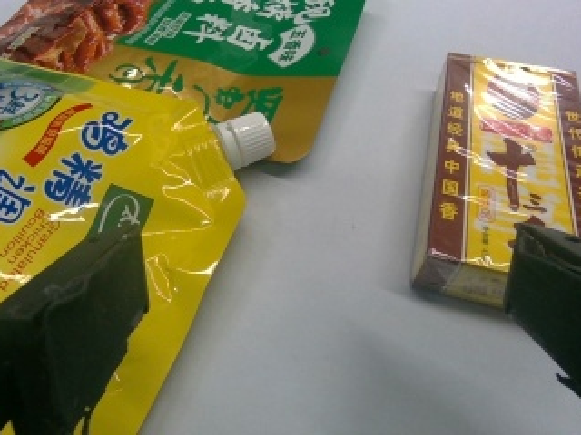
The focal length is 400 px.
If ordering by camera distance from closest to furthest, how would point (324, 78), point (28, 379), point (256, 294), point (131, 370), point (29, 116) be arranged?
point (28, 379)
point (131, 370)
point (256, 294)
point (29, 116)
point (324, 78)

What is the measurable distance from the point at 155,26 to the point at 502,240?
22.3 cm

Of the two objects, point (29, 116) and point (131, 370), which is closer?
point (131, 370)

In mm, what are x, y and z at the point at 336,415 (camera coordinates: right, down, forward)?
(15, 63, 125)

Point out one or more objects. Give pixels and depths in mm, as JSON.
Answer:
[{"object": "red-and-green snack pouch", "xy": [207, 37], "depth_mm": 230}, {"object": "yellow spouted pouch", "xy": [44, 173], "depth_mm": 157}, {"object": "brown-and-yellow box", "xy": [509, 173], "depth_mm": 148}]

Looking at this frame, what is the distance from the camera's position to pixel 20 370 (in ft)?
0.190

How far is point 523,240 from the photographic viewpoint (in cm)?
8.6

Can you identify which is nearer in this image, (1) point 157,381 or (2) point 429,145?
(1) point 157,381

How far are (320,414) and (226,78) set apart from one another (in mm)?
168

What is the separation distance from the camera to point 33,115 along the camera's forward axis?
0.563 ft

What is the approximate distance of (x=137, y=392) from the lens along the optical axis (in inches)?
4.83

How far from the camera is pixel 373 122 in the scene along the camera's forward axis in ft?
0.658

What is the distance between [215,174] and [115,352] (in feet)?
0.303

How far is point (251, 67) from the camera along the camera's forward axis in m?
0.217

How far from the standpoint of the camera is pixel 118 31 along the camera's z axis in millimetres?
235

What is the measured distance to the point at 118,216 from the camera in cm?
15.0

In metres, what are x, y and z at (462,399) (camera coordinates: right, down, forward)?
(0.056, 0.059, 0.127)

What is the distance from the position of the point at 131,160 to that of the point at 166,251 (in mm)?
42
